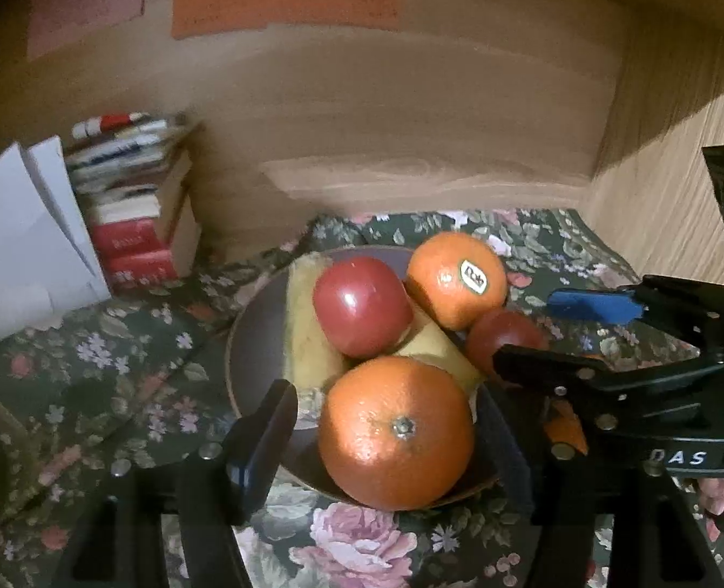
### Is the bowl at (250, 340) located more distant from the camera compared to the spot at (290, 532)? (yes/no)
Yes.

### Is the spot at (299, 329) nearer the camera than the spot at (425, 469), or is it the reverse?
spot at (425, 469)

### Camera-to-spot at (549, 212) range? (Unit: millimeters) Digits only.
393

### Depth to the spot at (615, 387), please. (Unit: millimeters) Digits only.
88

### The spot at (451, 304) is how far from the camera? (Unit: millimeters) Digits only.
189

### i need the depth for the spot at (505, 541)
(Unit: millimeters) Digits only.
117

